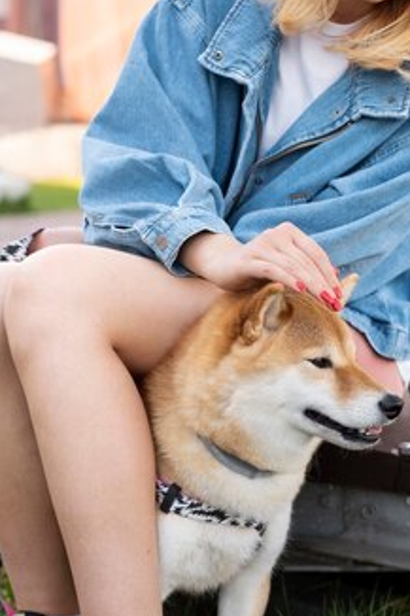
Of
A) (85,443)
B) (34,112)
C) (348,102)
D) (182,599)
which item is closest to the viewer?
(85,443)

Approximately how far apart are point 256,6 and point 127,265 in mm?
530

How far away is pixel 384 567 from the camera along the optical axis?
190 centimetres

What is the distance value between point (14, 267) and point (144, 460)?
0.35 meters

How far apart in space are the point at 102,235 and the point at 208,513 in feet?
1.42

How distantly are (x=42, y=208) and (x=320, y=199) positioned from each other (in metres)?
9.40

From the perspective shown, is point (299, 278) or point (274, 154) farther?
point (274, 154)

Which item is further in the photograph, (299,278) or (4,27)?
(4,27)

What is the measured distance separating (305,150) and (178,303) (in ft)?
1.20

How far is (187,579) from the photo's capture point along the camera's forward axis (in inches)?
62.3

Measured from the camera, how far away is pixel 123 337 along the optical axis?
1.52m

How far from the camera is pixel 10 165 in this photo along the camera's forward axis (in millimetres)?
14332

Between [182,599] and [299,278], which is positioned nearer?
[299,278]

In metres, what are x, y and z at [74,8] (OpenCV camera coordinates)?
(-2.02, -4.63, 16.87)

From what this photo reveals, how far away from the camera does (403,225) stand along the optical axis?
1766 millimetres

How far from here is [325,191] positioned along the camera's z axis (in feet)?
5.70

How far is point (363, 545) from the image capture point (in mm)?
1802

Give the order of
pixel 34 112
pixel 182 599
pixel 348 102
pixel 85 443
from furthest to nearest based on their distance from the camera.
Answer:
pixel 34 112
pixel 182 599
pixel 348 102
pixel 85 443

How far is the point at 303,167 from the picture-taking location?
5.73 feet

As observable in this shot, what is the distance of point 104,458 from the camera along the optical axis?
4.65 feet

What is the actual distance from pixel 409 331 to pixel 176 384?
1.50 feet

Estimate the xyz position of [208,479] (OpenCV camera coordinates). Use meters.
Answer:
(0.01, 0.23, 1.53)

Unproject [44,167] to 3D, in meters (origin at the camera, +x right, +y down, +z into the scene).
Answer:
(-2.12, -1.87, 14.56)
